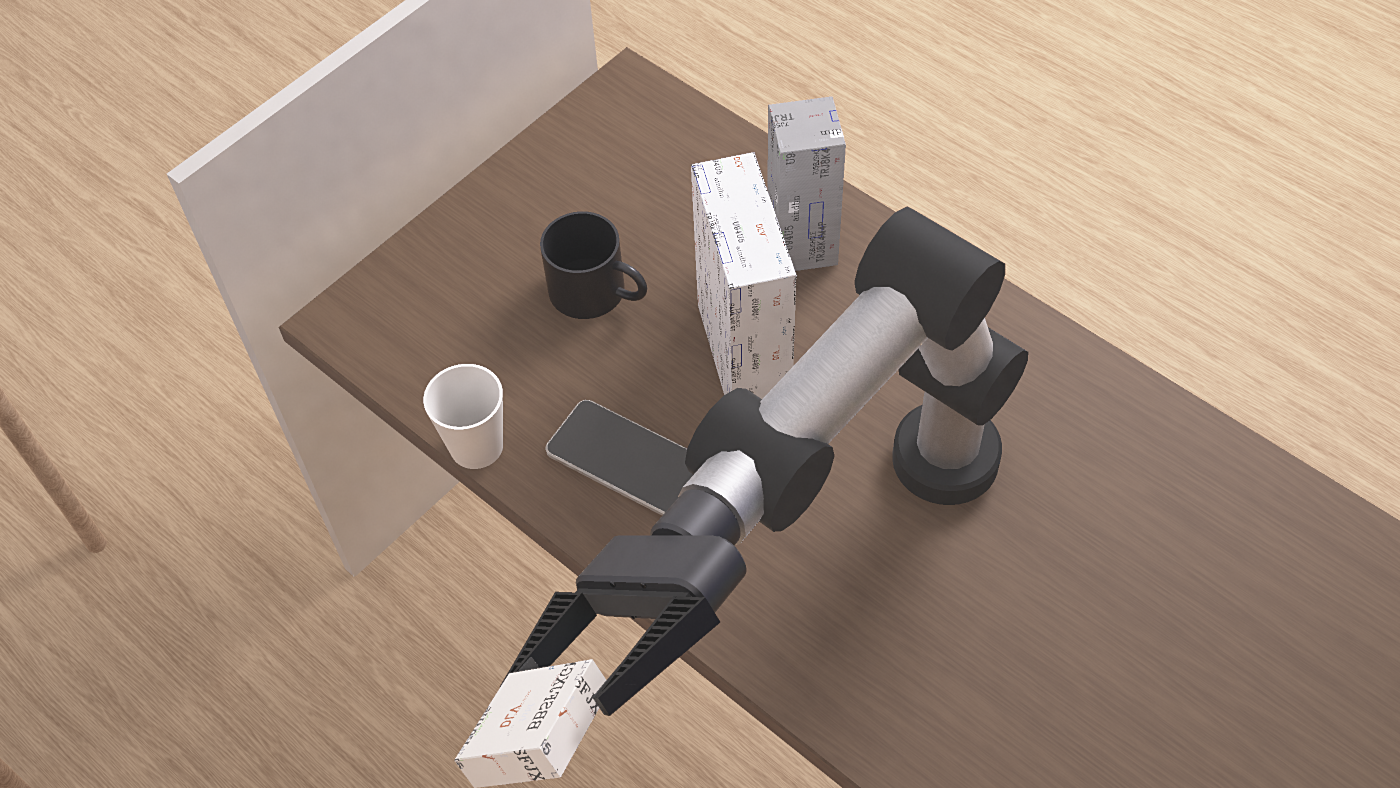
What's the range from the camera to the phone at 621,455? Use cm. A rough figure will do. Write numbers in words.
Answer: one hundred sixty-two centimetres
How far is it from the phone at 621,455 over to the mug at 586,251? Use cm. A rough figure will do. Write numbers in words.
Answer: twenty-six centimetres
Which of these two is further from the camera: the box at 742,275, the mug at 586,251?
Answer: the mug
Find the depth of the point at 68,749. Use cm. A rough figure will do. Write numbers in words.
Answer: two hundred sixteen centimetres
How much distance separates the camera from the point at 455,187? Use cm. A rough figure will do. Write numbers in words.
Answer: one hundred eighty-four centimetres
In this picture, how far from the camera is the point at 1152,435? Use cm. A rough figure will do. Write numbers in words.
Answer: one hundred sixty-two centimetres
Compute the norm of the vector from the point at 68,749 to the box at 742,275. Use cm. A rough figure will do. Write numbers in words.
Answer: one hundred twenty-seven centimetres
At what distance from the camera does the point at 445,416 appear? Use cm. A rough figure will do. Write numbers in words.
Answer: one hundred sixty-one centimetres
